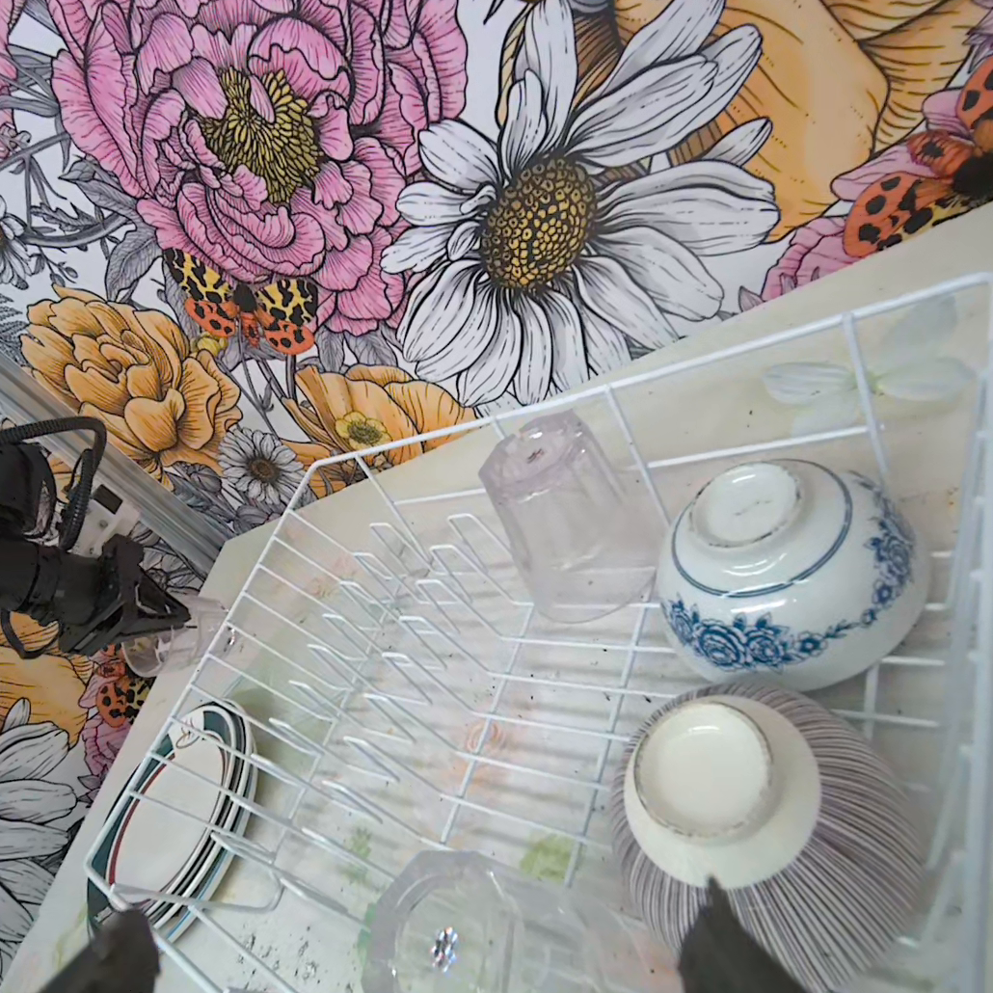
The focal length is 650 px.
Vertical direction in the photo, the flowered bowl seen at 803,602 to the striped bowl seen at 813,812: down.
Horizontal side of the fingertips where the flowered bowl seen at 803,602 appears: right
In image terms, to be aligned with the gripper, the striped bowl seen at 813,812 must travel to the left.
